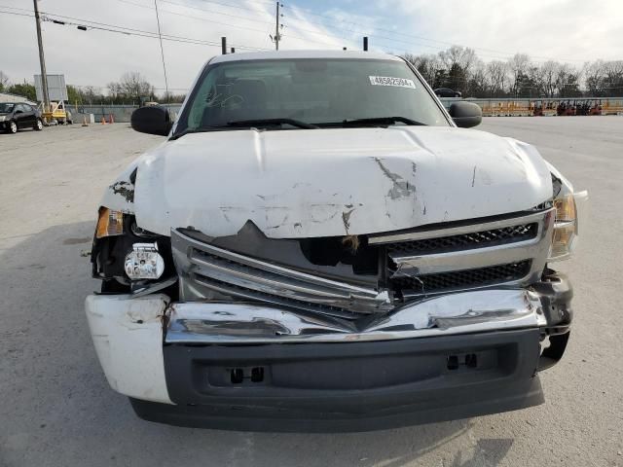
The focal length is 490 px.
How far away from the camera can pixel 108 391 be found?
2.51m

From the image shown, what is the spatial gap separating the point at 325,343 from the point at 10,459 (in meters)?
1.47

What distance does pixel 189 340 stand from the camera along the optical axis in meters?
1.68

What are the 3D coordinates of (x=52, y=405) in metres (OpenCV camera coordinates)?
(-1.27, 0.84, 2.41)

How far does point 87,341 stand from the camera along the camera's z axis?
3.03 meters

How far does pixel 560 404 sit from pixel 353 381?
4.24 ft

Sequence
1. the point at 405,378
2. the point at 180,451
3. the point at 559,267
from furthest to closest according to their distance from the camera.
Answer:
the point at 559,267, the point at 180,451, the point at 405,378

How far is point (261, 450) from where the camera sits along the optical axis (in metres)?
2.10

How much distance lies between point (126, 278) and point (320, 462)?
109 centimetres

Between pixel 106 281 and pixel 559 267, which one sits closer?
pixel 106 281

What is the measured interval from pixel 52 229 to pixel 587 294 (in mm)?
5405

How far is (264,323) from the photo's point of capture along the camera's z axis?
168cm

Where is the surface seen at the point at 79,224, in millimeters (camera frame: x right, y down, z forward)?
(-2745, -109, 5801)

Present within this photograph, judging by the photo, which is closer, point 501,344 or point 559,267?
point 501,344

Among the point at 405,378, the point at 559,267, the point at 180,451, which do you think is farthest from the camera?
the point at 559,267

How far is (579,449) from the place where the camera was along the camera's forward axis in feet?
6.81

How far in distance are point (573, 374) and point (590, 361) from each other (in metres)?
0.20

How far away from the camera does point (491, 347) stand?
1764 millimetres

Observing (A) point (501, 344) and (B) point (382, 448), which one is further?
(B) point (382, 448)

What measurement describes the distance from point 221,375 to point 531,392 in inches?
47.8

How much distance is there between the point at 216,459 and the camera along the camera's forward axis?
2.04 metres

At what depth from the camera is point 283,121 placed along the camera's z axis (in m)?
2.87

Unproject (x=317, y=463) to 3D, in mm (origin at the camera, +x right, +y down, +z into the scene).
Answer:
(26, 949, 2021)
